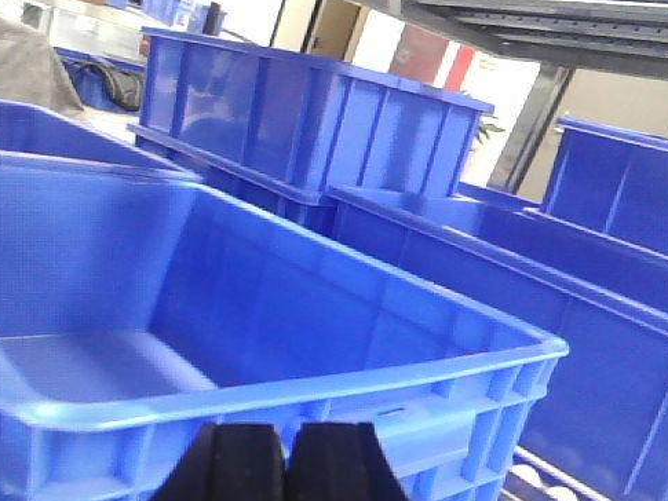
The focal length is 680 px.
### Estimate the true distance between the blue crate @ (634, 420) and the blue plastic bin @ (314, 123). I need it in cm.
~45.9 cm

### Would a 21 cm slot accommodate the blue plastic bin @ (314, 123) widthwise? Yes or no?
yes

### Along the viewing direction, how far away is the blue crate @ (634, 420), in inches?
~22.6 in

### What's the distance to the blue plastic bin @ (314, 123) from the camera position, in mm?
~810 mm

